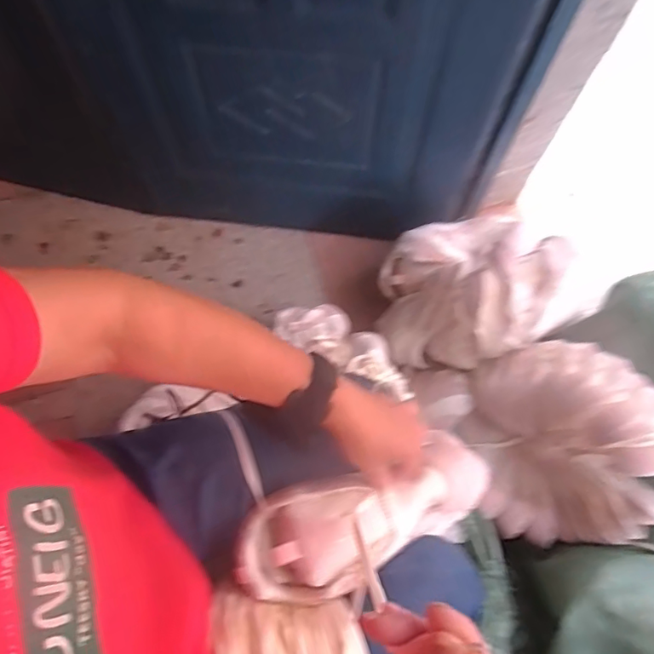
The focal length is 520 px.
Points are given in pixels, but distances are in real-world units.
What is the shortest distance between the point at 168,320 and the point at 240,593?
297 mm

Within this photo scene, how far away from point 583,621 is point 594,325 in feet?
1.437

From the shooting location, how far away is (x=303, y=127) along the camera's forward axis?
2.819 feet

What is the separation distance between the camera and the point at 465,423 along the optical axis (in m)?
0.882

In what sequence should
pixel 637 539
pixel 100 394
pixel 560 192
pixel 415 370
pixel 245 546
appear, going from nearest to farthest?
pixel 245 546 → pixel 637 539 → pixel 415 370 → pixel 100 394 → pixel 560 192

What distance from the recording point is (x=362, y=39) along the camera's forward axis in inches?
27.75

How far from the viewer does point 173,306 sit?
14.21 inches

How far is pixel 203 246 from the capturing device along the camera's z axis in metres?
1.156

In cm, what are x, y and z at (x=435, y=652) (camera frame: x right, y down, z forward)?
(5.3, 15.9, 25.3)

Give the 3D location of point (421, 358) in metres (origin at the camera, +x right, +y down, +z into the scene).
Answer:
(0.168, 0.057, 0.927)

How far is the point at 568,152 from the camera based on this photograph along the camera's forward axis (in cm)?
124.7

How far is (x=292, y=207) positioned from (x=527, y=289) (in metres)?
0.511

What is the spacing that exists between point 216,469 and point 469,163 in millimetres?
719

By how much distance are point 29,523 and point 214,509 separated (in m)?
0.249

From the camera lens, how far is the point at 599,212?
4.175 ft

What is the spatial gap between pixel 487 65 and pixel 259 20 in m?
0.320

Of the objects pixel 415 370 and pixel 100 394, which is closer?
pixel 415 370

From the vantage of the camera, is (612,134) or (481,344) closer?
(481,344)

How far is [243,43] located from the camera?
28.65 inches

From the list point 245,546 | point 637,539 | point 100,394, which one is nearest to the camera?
point 245,546

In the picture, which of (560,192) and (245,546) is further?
(560,192)

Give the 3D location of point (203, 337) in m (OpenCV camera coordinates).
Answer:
(-0.089, 0.008, 0.370)

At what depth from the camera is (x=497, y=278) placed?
80.7cm
